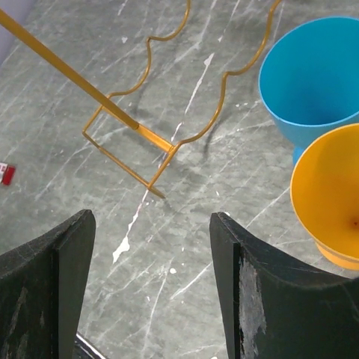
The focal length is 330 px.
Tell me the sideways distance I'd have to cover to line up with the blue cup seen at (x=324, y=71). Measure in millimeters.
136mm to the right

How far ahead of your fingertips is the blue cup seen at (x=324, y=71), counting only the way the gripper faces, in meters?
0.156m

